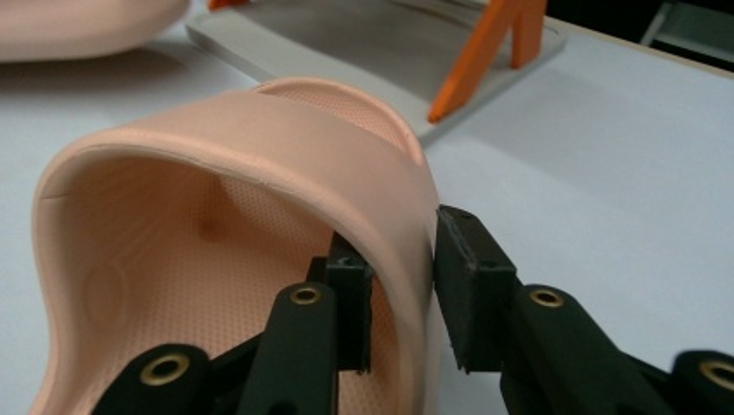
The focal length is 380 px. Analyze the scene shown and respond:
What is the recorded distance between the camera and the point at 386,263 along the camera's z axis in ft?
0.255

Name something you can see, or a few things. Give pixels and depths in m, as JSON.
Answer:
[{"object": "grey base plate", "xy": [364, 44], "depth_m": 0.299}]

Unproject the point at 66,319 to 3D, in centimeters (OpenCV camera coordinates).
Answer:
(-7.7, 2.9, 9.6)

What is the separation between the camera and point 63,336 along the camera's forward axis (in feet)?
0.315

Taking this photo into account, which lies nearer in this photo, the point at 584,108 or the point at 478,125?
the point at 478,125

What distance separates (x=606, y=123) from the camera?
0.259 metres

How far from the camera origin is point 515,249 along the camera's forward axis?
17.4 cm

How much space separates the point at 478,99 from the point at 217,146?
21.2cm

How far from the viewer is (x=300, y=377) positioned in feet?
0.166

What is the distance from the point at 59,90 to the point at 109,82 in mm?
29

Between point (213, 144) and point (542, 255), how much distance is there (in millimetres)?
153

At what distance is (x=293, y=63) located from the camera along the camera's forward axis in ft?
0.885

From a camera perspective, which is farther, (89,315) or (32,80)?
(32,80)

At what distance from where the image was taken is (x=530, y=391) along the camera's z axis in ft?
0.202

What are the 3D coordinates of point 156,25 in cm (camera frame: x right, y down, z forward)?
(-13.2, -11.5, 23.5)

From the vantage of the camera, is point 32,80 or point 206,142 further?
point 32,80

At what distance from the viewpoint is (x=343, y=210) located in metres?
0.074

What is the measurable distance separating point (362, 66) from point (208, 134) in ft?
0.705
